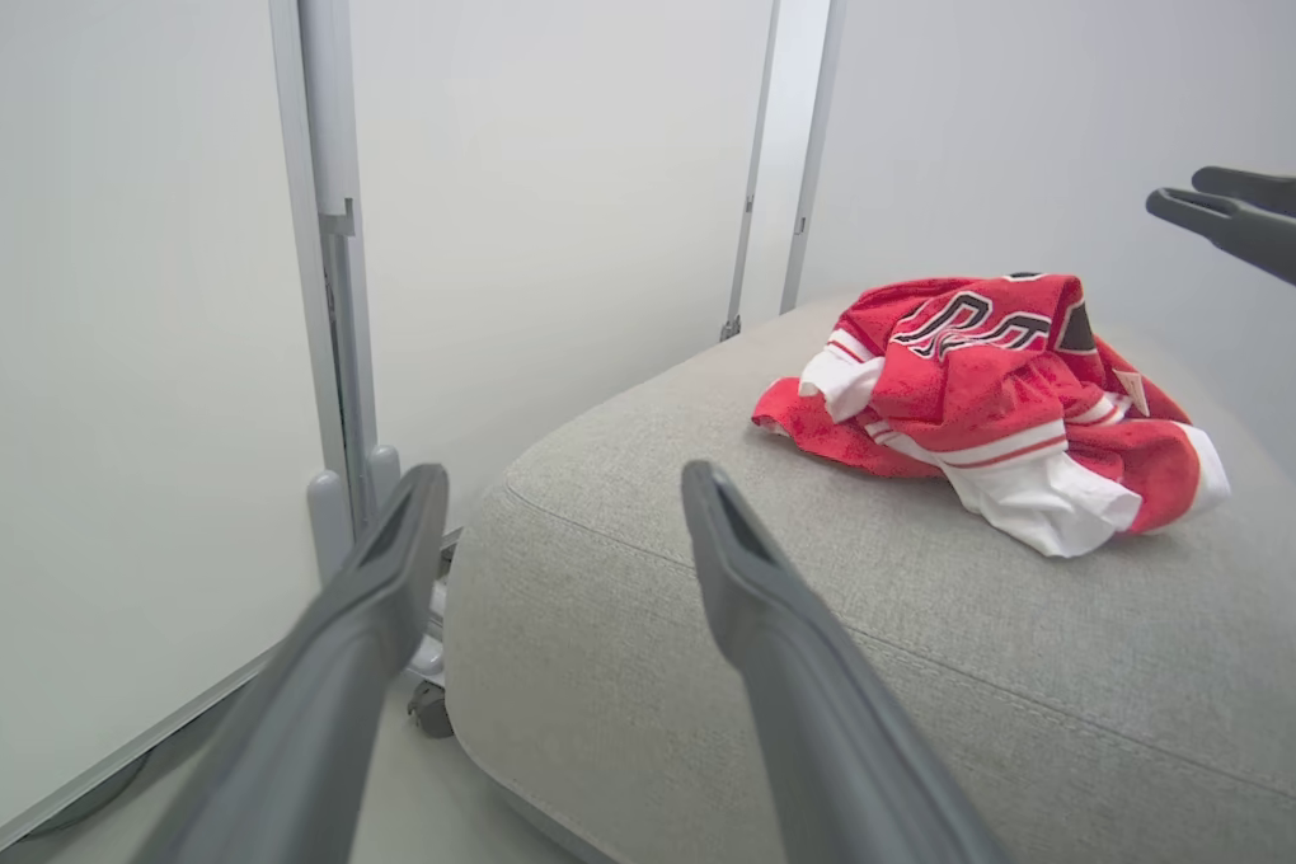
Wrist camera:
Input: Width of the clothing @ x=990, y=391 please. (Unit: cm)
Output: Around 13.8 cm
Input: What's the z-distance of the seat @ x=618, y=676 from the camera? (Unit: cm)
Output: Around 35.9 cm
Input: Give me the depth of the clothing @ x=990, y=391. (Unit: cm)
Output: Around 31.9 cm
